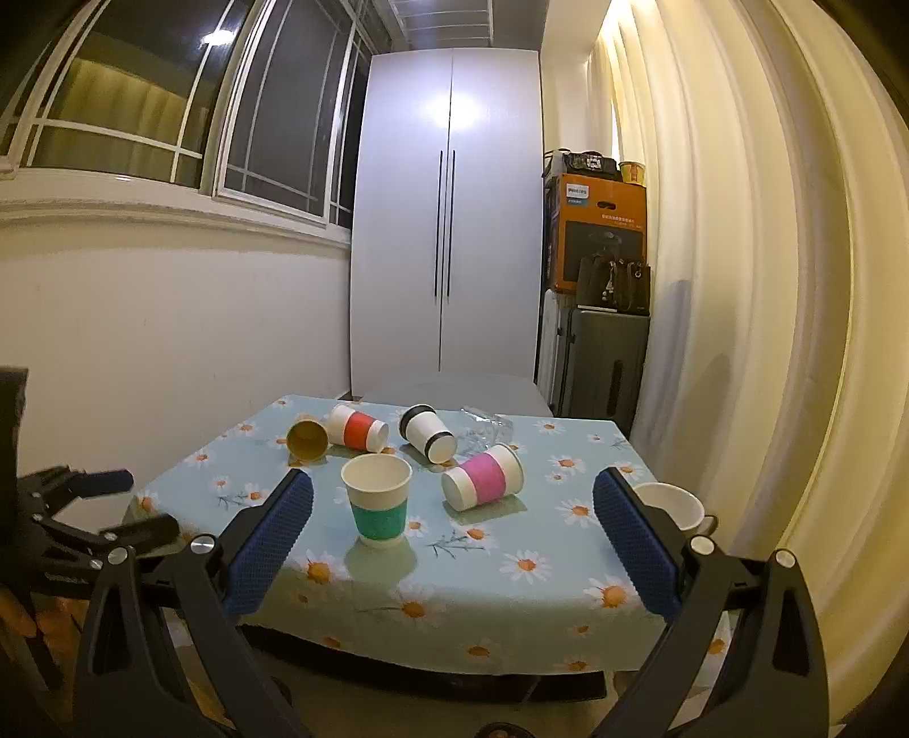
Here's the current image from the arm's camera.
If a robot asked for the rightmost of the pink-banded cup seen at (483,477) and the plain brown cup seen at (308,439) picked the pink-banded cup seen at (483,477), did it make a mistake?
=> No
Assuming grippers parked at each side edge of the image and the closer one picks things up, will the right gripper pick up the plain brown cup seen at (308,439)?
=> No
